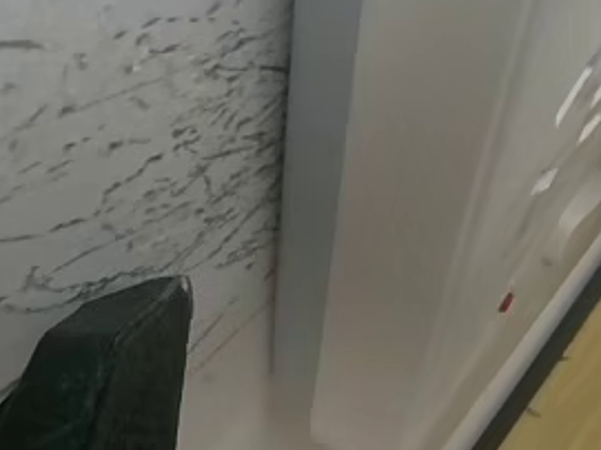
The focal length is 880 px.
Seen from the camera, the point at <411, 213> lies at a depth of 4 in.
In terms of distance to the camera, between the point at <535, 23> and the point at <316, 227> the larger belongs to the point at <316, 227>.
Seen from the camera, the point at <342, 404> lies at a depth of 5 in.
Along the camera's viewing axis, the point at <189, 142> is 4 in out.
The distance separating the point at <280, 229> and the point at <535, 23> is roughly 2 in.
